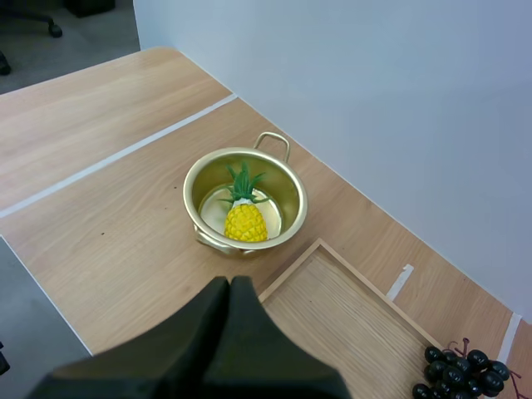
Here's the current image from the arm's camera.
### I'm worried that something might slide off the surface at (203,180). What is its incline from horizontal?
81°.

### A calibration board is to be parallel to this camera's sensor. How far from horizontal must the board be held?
37°.

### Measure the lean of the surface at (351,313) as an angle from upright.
89°.

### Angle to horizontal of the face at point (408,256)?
0°.

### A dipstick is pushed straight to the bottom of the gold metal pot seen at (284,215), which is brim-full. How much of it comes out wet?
6.9 centimetres.

